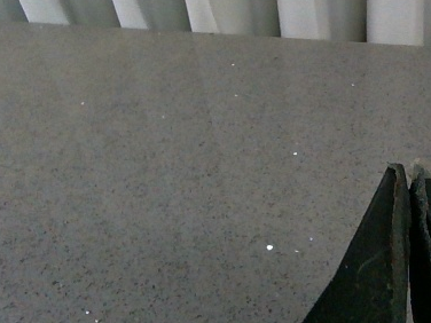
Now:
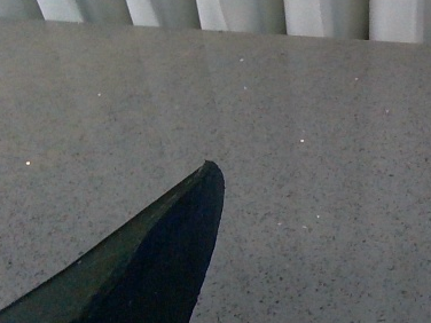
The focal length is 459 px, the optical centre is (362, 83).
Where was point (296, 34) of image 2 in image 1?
[290, 37]
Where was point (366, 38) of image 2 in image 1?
[363, 40]
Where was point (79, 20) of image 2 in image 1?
[65, 22]
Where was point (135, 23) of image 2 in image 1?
[123, 25]
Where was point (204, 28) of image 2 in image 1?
[194, 30]
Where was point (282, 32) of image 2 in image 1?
[276, 34]
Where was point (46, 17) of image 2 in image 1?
[30, 19]
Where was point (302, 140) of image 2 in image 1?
[295, 153]
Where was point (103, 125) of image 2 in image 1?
[85, 137]
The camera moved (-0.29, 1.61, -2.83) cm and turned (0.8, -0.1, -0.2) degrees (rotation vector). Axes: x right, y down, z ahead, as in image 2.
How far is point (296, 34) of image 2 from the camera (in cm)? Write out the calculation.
In image 1: (290, 37)
Lens distortion: small
With the camera's turn undone = (290, 37) rotated by (-0.8, 0.1, 0.2) degrees = (291, 43)
Disparity in y = 43 - 34 = 9 px, too small to triangulate
Depth by eye ~ 70.8 cm
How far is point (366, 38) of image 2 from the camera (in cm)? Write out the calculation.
In image 1: (363, 40)
Lens distortion: small
With the camera's turn undone = (363, 40) rotated by (-0.8, 0.1, 0.2) degrees = (364, 46)
Disparity in y = 46 - 38 = 8 px, too small to triangulate
Depth by eye ~ 72.1 cm
